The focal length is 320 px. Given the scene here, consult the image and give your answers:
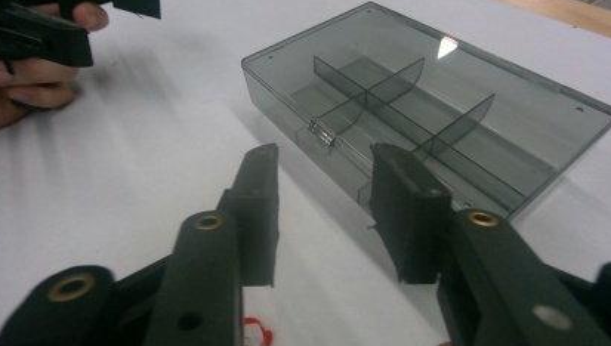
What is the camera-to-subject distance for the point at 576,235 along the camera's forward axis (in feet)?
0.574

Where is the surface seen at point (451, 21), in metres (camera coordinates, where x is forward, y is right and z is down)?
(0.321, 0.147, -0.152)

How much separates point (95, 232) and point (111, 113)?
0.119 metres

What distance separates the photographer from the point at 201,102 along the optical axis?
27.1 centimetres

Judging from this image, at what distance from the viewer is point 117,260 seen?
0.186 m

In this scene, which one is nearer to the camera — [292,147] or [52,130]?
[292,147]

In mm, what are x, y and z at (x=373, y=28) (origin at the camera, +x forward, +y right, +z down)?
(267, 56, -120)

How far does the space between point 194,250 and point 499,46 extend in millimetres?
326

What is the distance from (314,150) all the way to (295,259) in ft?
0.211

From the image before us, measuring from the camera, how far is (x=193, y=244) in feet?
0.214

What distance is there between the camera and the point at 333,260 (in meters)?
0.176

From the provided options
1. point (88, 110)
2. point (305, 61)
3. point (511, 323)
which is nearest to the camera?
point (511, 323)

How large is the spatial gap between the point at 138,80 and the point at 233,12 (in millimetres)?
143

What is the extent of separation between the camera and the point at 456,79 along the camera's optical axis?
0.751ft

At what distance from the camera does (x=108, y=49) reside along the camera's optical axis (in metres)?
0.338

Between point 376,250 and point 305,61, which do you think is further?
point 305,61

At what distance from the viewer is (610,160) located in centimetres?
20.4
